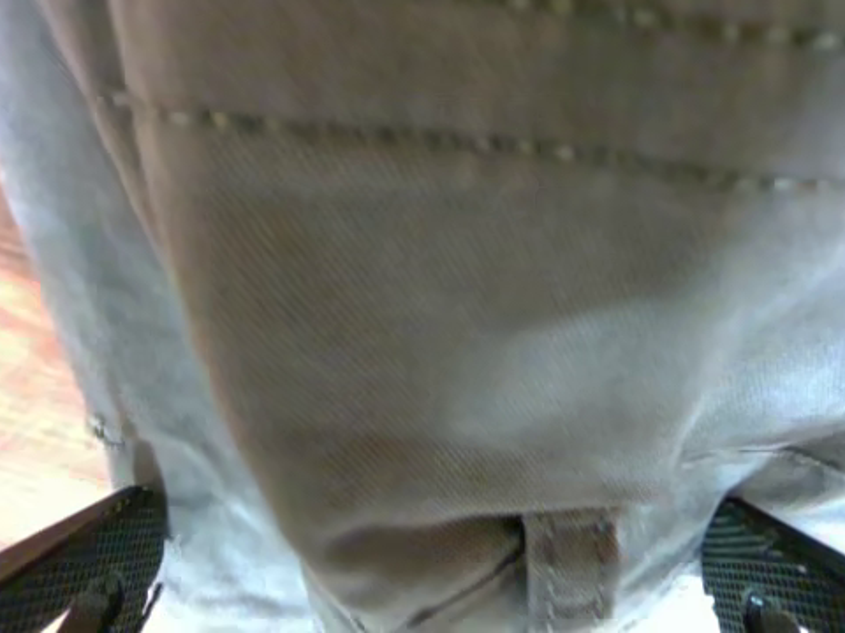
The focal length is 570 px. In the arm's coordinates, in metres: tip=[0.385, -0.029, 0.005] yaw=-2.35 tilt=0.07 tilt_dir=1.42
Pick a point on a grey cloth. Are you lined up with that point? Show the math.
Grey cloth: at (518, 269)
Spot straight below the gripper: (431, 520)
Gap right in the picture ≈ 0.012 m
Gap up in the picture ≈ 0.044 m
Picture right, in the arm's axes = (cos(yaw), sin(yaw)) = (cos(-2.35), sin(-2.35)) = (-0.703, -0.711)
Picture up, in the arm's axes = (-sin(yaw), cos(yaw)) = (0.711, -0.703)
Move = gap right × picture right + gap up × picture up = 0.012 × (-0.703, -0.711) + 0.044 × (0.711, -0.703) = (0.023, -0.039) m
Target = tip + move = (0.385, -0.029) + (0.023, -0.039) = (0.408, -0.068) m
Length of the move = √(0.023² + (-0.039)²) = 0.045 m
Lined up (within 0.02 m)? 0.045 ≥ 0.02, so no
